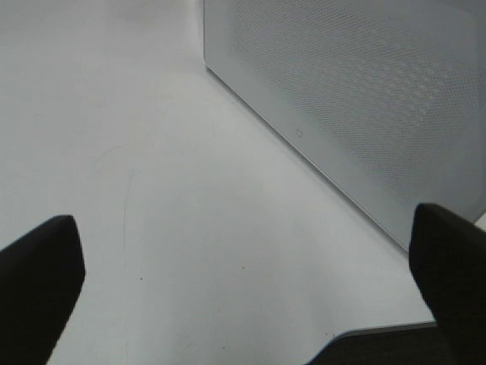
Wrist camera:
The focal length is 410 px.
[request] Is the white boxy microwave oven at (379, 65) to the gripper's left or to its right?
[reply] right
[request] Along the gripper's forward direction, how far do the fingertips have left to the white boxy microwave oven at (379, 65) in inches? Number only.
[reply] 8.2
